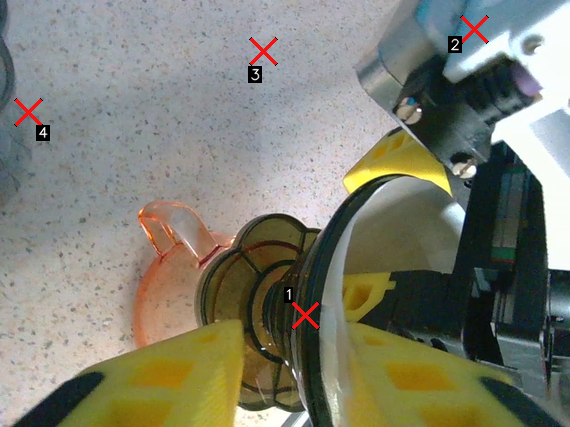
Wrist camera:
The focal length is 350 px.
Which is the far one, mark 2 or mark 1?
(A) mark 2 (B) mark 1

B

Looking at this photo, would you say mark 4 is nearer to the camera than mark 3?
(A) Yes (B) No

A

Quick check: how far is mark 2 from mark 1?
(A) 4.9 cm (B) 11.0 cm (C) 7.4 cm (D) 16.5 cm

C

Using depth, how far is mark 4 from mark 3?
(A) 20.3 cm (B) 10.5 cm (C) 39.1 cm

A

